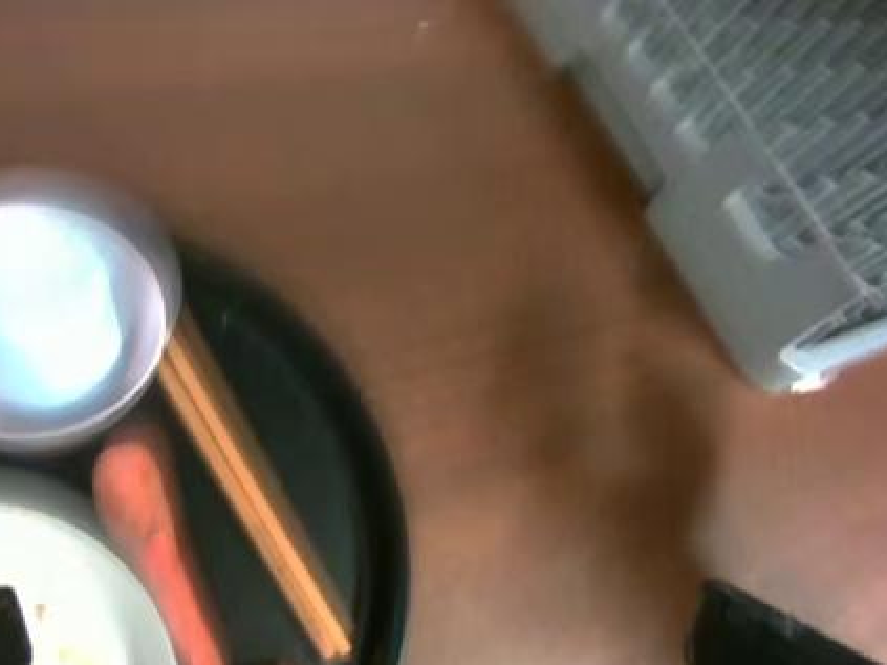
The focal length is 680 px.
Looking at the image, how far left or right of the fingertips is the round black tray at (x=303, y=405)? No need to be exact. That's 3 cm to the left.
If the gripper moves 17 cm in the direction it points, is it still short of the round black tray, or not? Yep
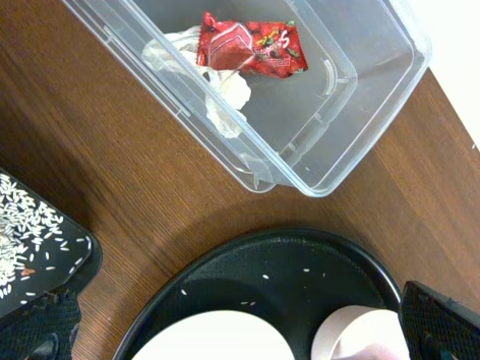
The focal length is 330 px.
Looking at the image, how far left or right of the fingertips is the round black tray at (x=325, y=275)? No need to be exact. That's 9 cm to the right.
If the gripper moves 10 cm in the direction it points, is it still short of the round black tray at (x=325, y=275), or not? Yep
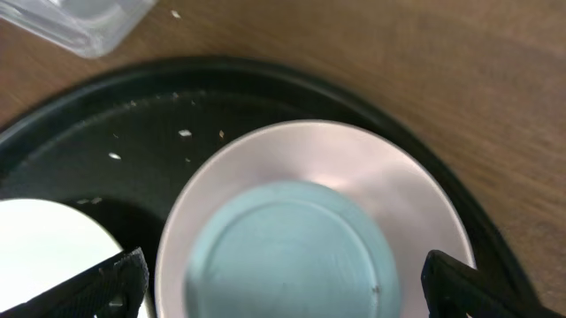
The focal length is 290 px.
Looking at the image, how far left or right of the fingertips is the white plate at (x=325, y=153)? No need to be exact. That's 2 cm to the right.
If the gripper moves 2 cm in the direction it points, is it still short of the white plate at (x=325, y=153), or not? Yep
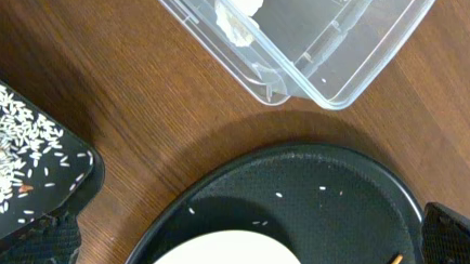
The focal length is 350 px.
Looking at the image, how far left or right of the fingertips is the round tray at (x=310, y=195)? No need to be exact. That's 6 cm to the right.
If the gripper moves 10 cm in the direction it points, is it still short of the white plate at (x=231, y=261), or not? Yep
